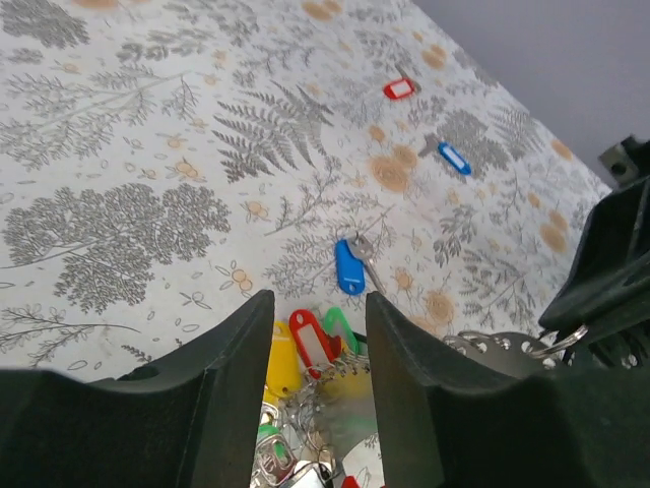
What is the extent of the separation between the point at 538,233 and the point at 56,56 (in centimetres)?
48.9

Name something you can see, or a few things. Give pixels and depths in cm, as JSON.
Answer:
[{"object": "blue-tagged key", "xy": [348, 266], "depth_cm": 30.3}, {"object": "tags", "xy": [306, 346], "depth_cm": 24.7}]

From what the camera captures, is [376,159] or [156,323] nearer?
[156,323]

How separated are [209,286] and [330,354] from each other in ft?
0.289

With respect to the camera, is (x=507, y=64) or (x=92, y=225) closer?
(x=92, y=225)

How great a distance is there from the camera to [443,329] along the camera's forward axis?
1.035ft

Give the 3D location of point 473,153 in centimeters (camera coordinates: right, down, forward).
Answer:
(17.8, -11.7, 47.9)

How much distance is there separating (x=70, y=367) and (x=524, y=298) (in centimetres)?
36.7

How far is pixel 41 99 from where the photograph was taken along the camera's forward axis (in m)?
0.272

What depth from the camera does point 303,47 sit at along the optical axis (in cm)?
44.3

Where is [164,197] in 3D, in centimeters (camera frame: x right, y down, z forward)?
(-11.3, -3.6, 27.3)

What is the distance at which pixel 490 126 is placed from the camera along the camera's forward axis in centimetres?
53.3

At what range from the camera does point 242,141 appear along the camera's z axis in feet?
1.083

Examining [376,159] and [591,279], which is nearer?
[591,279]

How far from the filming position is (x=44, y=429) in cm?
3.5

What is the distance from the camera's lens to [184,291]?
24.5 cm

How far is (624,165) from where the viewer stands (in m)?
0.179

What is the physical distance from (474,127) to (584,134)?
25.0 cm
